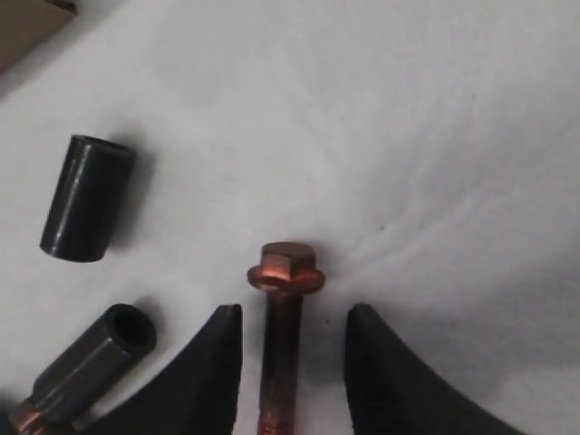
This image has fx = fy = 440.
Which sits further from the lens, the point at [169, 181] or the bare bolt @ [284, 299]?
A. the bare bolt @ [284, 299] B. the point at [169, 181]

B

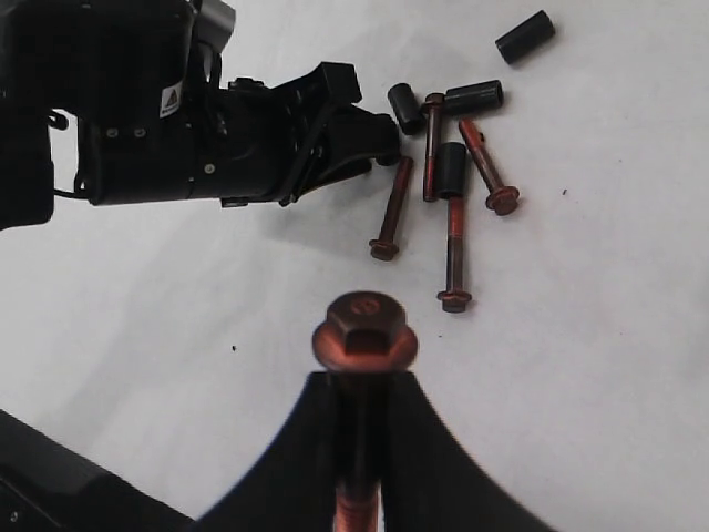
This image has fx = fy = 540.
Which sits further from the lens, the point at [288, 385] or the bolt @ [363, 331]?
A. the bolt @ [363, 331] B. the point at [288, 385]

B

